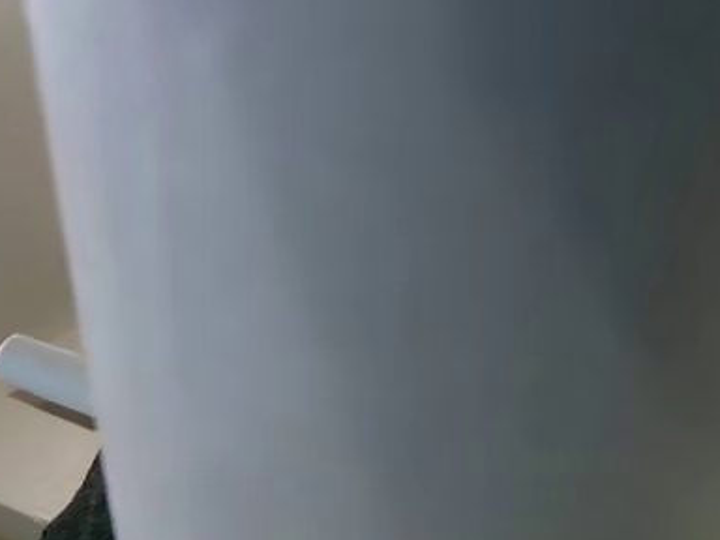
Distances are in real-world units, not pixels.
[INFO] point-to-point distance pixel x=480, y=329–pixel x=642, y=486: 2 centimeters.
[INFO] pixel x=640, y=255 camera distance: 5 centimeters.
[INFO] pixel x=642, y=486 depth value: 6 centimeters.
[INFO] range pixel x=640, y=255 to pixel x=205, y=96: 3 centimeters.
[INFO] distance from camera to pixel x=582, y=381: 5 centimeters.
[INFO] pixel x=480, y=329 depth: 5 centimeters.
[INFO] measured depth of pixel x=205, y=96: 5 centimeters.
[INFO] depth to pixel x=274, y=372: 5 centimeters.
